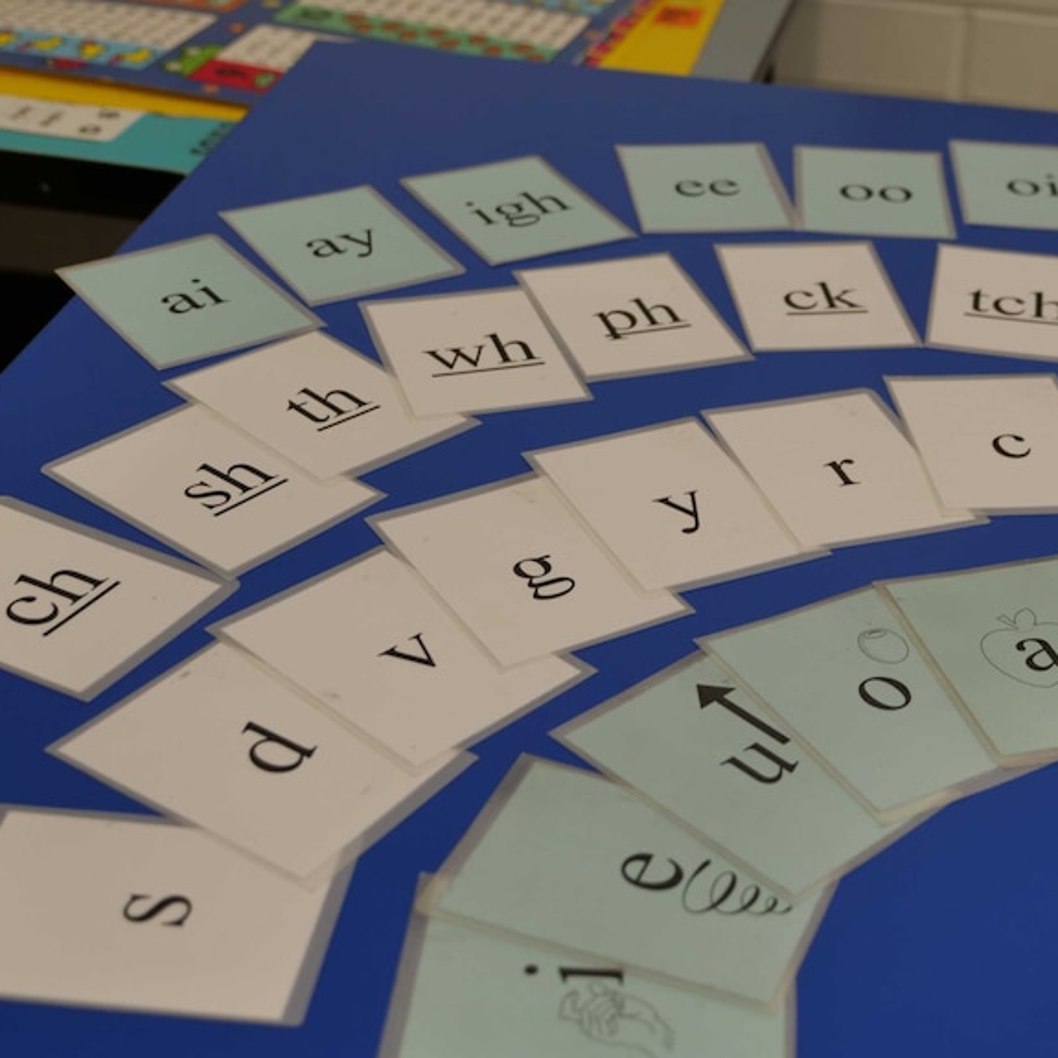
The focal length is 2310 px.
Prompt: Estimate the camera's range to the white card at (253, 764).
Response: About 66.8 centimeters.

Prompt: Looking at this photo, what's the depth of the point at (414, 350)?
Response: About 86.2 centimeters.

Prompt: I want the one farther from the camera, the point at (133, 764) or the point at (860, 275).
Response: The point at (860, 275).

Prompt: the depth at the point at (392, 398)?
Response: About 83.6 centimeters.

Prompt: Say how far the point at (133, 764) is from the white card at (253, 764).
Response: About 3.4 centimeters.

